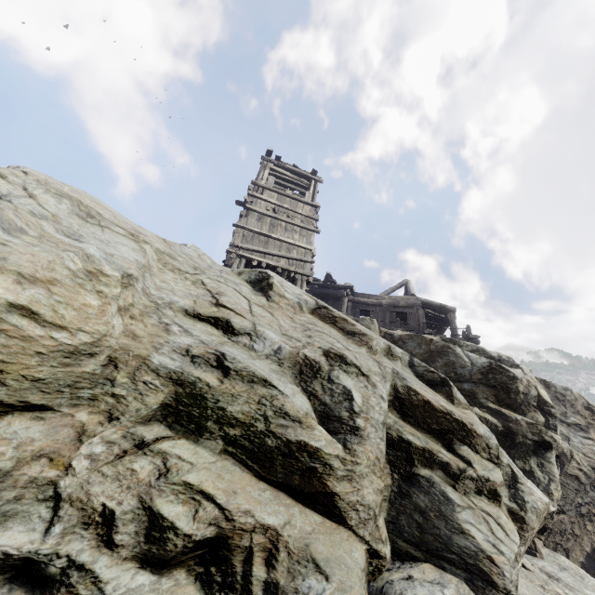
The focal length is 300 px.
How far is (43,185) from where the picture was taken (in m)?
2.77

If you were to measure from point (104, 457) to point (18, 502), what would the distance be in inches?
17.6

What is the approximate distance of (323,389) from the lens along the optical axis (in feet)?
10.8

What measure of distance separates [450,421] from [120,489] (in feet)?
13.2

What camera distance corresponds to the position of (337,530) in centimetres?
267

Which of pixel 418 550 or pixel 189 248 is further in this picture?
pixel 189 248

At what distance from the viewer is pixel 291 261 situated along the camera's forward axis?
43.2 feet

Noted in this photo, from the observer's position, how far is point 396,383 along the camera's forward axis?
4.09 metres

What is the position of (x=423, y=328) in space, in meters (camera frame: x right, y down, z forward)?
(7.24, 1.79, 17.11)

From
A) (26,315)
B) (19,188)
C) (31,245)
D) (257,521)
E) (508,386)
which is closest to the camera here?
(26,315)

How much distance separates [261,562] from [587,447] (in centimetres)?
986

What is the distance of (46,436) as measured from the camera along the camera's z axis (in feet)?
6.25

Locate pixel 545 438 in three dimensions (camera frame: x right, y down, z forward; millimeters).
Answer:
(4863, 2765, 5840)

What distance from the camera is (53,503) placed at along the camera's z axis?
1795mm

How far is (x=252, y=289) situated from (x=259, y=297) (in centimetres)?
30

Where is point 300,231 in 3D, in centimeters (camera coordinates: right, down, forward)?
(15, -309, 1385)

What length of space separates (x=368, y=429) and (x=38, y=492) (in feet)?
9.01

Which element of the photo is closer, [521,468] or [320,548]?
[320,548]

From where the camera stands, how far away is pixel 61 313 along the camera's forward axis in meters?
1.92

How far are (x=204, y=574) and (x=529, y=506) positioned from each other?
4.78 metres

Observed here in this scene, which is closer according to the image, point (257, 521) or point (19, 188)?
point (257, 521)

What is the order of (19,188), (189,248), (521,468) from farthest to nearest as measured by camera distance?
(521,468), (189,248), (19,188)

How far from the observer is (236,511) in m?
2.18
